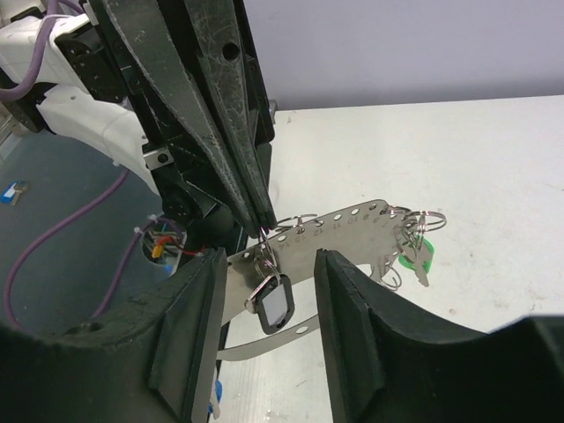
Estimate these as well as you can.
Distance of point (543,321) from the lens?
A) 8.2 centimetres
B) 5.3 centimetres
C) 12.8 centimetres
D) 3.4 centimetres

D) 3.4 centimetres

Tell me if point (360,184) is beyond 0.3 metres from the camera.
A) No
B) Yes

B) Yes

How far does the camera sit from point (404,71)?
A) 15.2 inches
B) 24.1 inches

B) 24.1 inches

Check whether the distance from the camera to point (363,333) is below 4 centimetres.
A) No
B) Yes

A) No

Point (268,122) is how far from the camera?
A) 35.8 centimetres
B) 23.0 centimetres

B) 23.0 centimetres

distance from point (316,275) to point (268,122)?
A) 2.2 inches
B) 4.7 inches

B) 4.7 inches

